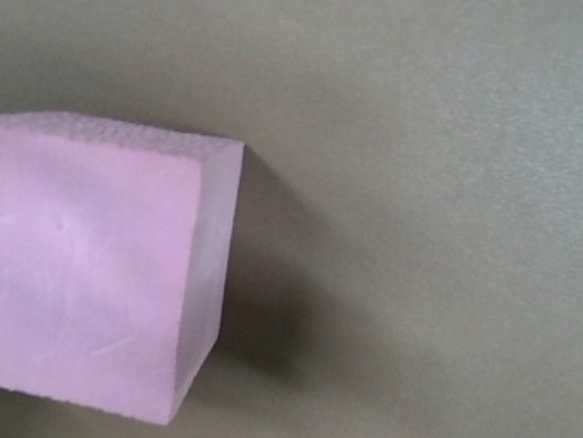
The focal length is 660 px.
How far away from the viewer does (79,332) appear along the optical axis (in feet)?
0.490

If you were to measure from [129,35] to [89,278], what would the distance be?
0.277ft

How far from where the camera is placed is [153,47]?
7.73 inches

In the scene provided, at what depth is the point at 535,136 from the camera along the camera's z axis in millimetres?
193

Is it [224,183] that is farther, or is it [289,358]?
[289,358]

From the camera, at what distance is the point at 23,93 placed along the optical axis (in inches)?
7.93

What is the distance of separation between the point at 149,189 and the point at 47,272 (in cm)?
3.1

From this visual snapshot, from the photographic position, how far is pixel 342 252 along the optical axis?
202 mm

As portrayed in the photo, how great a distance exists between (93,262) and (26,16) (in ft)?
0.313

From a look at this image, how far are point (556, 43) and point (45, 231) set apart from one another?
14.6 cm

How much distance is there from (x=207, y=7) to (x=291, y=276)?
0.084 meters

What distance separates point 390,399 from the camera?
20.9 cm

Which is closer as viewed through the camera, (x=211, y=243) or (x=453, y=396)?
(x=211, y=243)

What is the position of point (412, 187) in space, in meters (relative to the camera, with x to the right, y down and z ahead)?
(0.035, -0.009, 0.198)

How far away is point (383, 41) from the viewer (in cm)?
19.1

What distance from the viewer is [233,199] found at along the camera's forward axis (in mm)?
194

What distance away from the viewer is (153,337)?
149 mm

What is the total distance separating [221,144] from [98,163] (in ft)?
0.149

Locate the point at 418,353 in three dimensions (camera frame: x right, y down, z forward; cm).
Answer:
(3.8, 4.1, 20.6)

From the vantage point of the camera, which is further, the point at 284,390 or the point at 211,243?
the point at 284,390

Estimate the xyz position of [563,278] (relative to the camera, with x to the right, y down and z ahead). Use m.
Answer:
(0.079, 0.017, 0.199)
